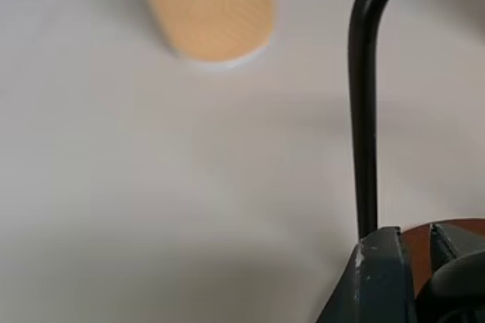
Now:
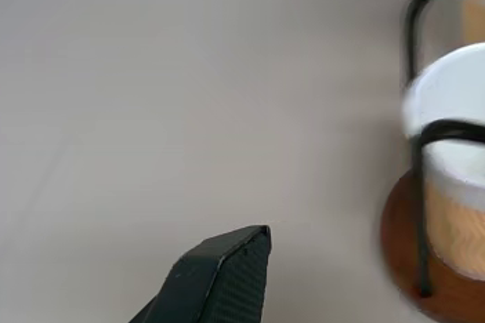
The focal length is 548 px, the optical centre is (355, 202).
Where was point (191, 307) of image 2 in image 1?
on the gripper
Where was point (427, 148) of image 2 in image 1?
moved
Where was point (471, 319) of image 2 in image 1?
out of view
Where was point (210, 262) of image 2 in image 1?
on the gripper
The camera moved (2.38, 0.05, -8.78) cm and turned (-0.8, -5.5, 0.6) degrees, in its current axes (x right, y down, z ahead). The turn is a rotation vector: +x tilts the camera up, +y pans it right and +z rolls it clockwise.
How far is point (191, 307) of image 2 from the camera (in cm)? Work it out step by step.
Same point in image 1: it moves with the camera, so can't triangulate
Depth: about 7.0 cm
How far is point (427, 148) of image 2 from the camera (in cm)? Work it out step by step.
Same point in image 1: it moved, so can't triangulate
Depth: about 20.8 cm
